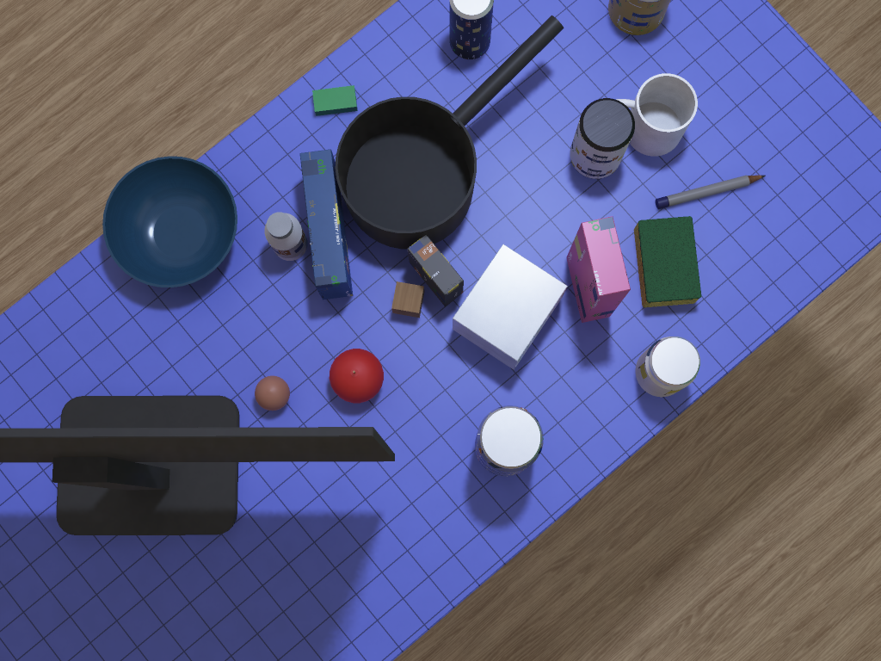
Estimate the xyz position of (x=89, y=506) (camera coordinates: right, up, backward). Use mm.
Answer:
(-428, -214, -1471)

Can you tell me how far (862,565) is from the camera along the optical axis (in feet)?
7.776

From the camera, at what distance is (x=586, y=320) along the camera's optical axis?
1499mm

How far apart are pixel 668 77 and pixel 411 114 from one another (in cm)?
31.8

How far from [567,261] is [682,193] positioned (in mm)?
169

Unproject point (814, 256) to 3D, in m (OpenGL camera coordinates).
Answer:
(0.471, 0.093, -1.522)

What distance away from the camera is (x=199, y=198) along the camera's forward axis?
1531mm

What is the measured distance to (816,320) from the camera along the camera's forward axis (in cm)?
244.8

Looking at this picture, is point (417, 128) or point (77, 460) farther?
point (417, 128)

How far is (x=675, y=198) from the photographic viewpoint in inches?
59.90

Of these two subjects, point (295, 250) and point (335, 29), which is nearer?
point (295, 250)

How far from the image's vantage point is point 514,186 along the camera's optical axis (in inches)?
60.63

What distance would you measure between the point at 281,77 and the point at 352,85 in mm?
1041

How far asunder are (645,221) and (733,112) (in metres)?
0.201

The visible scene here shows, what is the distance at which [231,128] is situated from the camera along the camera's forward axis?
2.522 meters

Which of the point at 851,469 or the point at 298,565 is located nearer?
the point at 298,565

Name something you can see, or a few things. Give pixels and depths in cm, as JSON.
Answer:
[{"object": "box", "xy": [508, 306], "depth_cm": 143.2}, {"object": "marker", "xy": [706, 191], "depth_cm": 152.3}]

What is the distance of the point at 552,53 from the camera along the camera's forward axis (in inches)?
61.72
